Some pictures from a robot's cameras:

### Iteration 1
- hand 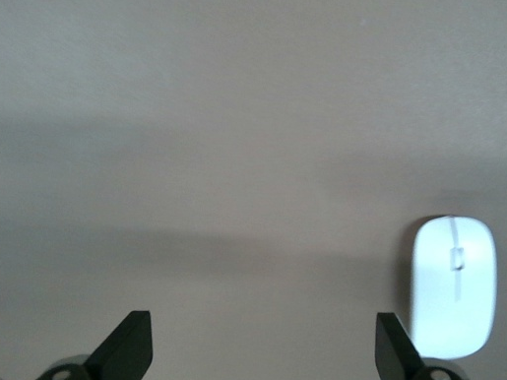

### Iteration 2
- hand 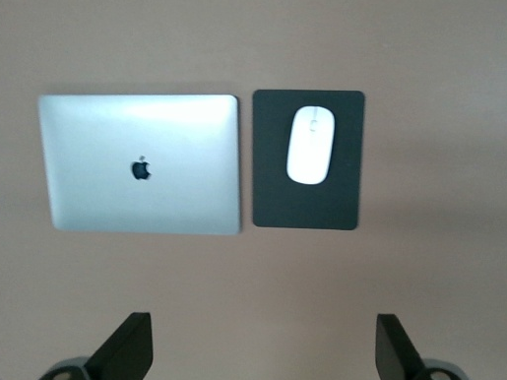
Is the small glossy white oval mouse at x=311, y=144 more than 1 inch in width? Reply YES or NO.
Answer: YES
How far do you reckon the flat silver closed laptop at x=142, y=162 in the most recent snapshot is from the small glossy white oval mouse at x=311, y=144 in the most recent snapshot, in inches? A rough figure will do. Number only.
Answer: 10
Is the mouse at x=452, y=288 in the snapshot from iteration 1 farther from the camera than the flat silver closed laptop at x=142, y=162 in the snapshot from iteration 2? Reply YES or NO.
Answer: NO
